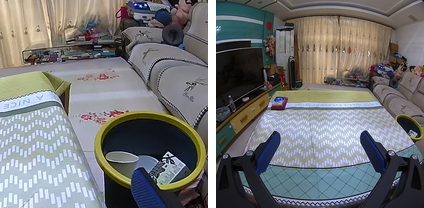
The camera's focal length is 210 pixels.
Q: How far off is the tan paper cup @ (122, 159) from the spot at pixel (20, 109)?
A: approx. 0.8 feet
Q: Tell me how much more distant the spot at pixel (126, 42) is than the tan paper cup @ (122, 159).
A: approx. 6.5 feet
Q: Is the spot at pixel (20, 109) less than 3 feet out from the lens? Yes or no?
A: yes
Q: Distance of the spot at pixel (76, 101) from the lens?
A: approx. 5.2 feet
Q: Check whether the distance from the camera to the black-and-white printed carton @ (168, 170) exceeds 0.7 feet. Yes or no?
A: yes
